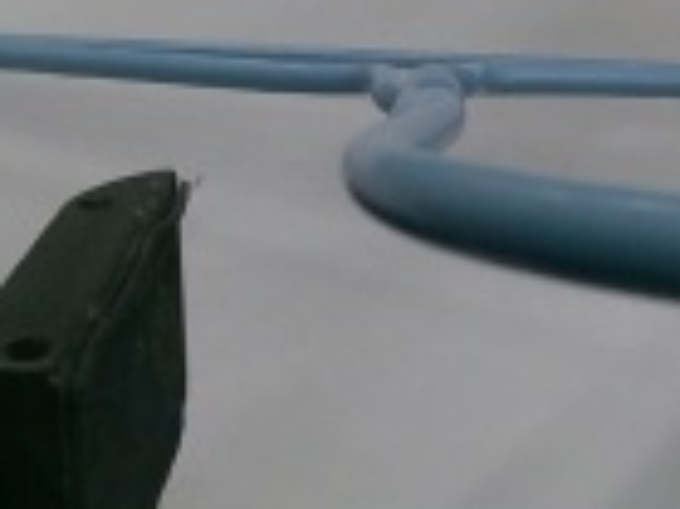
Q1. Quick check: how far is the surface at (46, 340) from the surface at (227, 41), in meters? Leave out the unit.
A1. 0.204

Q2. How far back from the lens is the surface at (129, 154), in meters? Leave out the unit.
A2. 0.238

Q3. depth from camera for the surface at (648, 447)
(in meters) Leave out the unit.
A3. 0.207

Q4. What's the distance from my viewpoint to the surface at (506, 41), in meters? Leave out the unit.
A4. 0.285

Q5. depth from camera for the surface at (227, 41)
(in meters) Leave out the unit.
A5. 0.269

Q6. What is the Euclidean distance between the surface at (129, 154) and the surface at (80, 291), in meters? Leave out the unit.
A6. 0.161

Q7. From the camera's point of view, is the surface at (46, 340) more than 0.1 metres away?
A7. nope

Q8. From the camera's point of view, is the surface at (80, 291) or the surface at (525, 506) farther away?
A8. surface at (525, 506)

